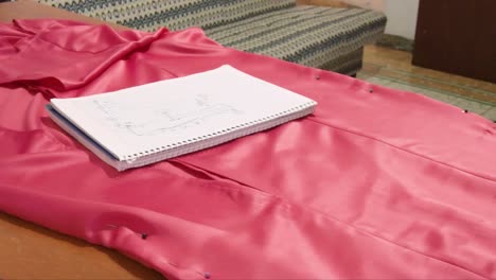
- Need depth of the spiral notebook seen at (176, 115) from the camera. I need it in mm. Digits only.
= 1128
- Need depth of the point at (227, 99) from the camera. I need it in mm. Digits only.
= 1181
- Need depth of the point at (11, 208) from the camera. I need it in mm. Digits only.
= 979
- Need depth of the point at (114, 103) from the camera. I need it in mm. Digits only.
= 1163
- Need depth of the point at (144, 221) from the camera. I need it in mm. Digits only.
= 934
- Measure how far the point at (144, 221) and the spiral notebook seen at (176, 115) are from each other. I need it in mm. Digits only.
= 229
